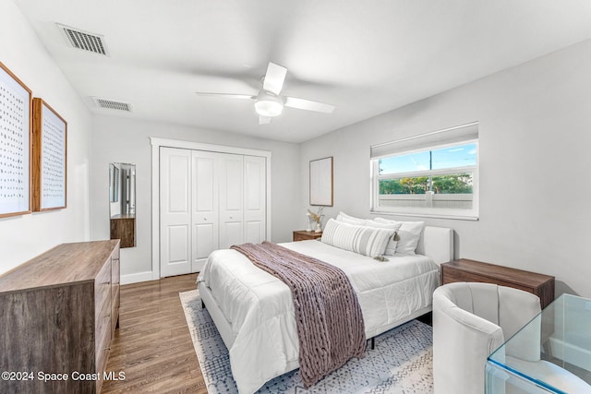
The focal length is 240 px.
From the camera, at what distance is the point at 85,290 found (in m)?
1.21

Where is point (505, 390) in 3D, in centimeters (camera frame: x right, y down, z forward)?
(85, 78, 98)

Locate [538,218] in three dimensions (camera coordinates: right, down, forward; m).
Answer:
(2.11, 0.18, 2.12)

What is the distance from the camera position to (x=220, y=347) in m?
2.17

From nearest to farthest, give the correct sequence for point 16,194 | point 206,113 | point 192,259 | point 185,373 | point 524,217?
1. point 16,194
2. point 185,373
3. point 524,217
4. point 206,113
5. point 192,259

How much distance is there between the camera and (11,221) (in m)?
1.43

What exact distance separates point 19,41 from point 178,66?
3.24ft

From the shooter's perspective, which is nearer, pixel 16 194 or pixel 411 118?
pixel 16 194

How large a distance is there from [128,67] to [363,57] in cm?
212

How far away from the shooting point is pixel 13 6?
1470mm

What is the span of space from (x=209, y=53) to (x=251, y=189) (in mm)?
2922

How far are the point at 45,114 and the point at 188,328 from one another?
2.20 meters

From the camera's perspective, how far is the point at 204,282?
9.04 feet

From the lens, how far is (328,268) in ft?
7.27

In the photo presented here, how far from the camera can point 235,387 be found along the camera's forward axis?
174 centimetres

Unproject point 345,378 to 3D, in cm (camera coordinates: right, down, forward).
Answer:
(37, 135, 181)

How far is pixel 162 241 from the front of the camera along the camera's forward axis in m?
3.92

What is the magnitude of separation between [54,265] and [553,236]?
3692 mm

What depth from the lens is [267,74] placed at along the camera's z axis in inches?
77.7

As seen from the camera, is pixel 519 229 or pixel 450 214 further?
pixel 450 214

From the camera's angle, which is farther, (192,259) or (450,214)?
(192,259)

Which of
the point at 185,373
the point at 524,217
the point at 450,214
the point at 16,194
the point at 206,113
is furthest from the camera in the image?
the point at 206,113

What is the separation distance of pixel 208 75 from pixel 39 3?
3.71 feet
